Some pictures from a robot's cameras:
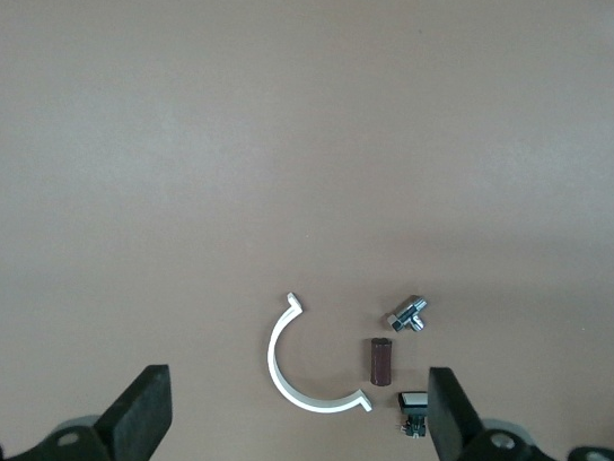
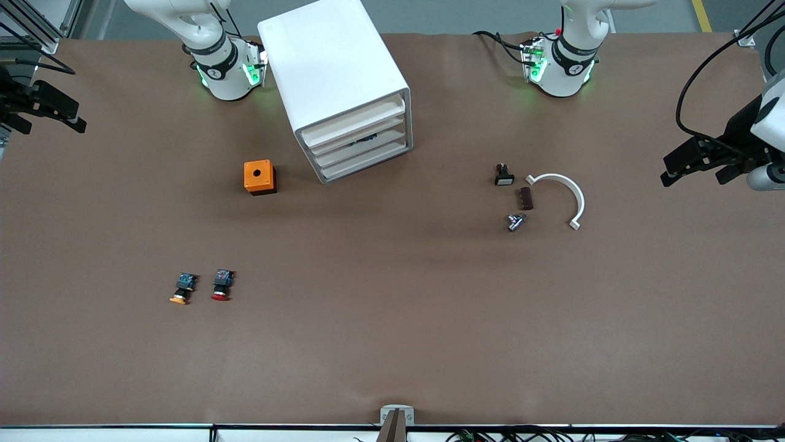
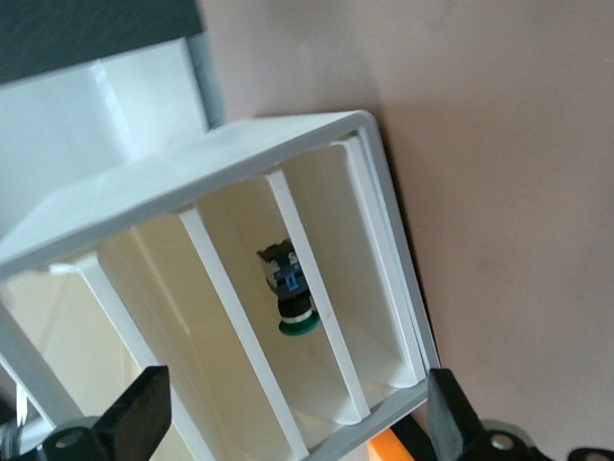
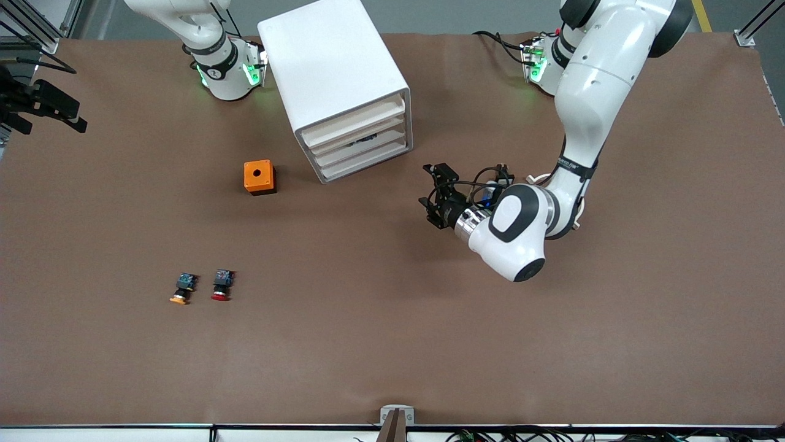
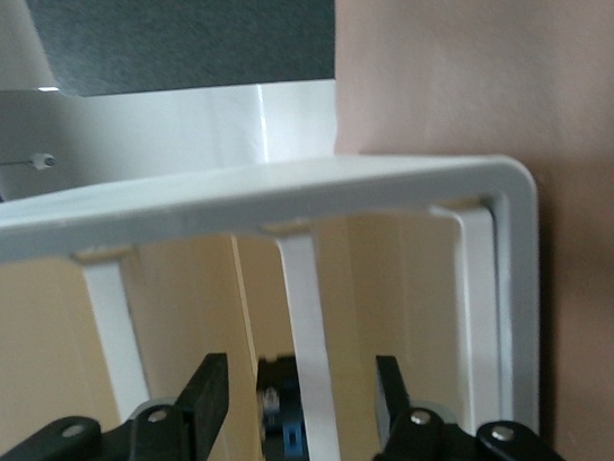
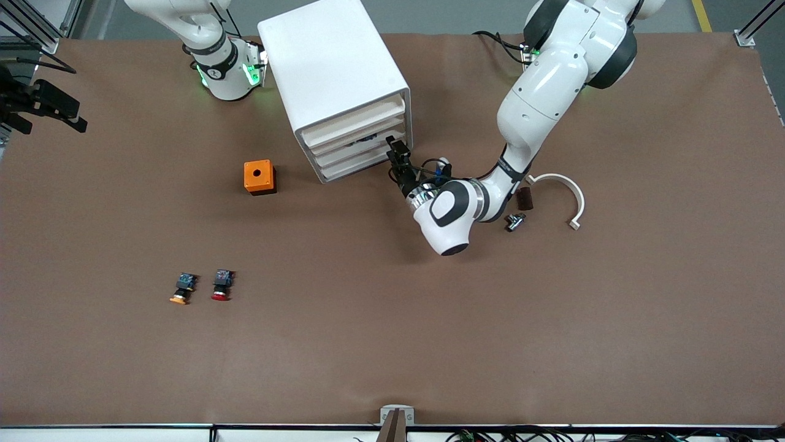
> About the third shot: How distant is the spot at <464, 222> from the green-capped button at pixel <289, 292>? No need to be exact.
About 16 cm, straight-line.
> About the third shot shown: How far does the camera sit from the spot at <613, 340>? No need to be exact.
Estimated at 22 cm.
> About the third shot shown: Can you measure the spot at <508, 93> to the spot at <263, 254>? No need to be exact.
It comes to 23 cm.
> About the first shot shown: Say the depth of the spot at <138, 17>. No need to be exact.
It's roughly 59 cm from the lens.
